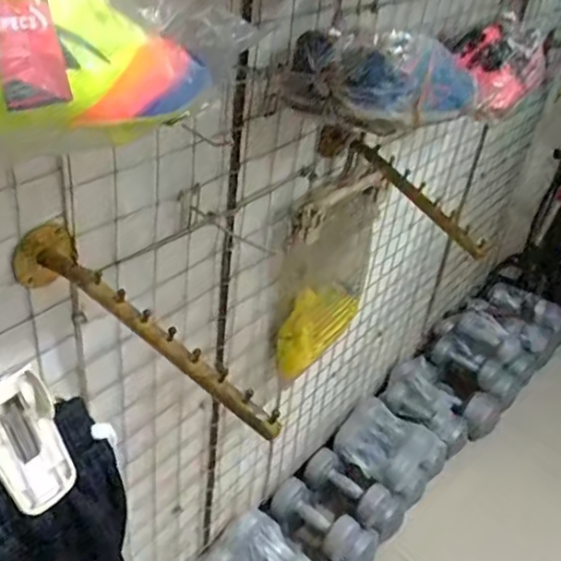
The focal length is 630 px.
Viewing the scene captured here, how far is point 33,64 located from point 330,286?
831 millimetres

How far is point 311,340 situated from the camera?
1.103m

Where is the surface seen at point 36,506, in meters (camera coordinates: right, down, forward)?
(-0.110, 0.101, 0.283)

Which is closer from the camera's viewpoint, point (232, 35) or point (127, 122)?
point (127, 122)

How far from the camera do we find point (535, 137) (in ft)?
5.967

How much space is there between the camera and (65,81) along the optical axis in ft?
1.129

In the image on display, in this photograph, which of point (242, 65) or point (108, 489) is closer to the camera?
point (108, 489)

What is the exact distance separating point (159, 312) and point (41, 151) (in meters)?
0.293

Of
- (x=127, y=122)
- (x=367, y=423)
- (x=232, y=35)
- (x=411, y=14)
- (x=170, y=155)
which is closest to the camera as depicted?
(x=127, y=122)

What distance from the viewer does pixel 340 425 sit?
61.57 inches

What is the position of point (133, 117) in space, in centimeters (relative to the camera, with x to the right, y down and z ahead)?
(-9.2, -10.2, 39.5)

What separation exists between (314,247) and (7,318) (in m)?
0.495

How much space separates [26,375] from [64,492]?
5.8 centimetres

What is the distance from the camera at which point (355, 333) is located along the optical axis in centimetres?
147.3

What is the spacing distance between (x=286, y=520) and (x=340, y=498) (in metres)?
0.154

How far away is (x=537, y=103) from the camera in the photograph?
1.697 m

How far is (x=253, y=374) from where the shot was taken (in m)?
1.169

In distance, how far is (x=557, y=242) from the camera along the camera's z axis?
1.961 m

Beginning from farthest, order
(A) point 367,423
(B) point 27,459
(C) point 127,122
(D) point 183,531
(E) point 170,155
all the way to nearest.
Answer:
(A) point 367,423
(D) point 183,531
(E) point 170,155
(C) point 127,122
(B) point 27,459

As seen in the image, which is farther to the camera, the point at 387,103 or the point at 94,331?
the point at 94,331

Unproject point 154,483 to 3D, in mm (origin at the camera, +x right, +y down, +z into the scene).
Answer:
(-200, 322, 1008)

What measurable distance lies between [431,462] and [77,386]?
1.111 metres

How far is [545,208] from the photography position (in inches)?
77.71
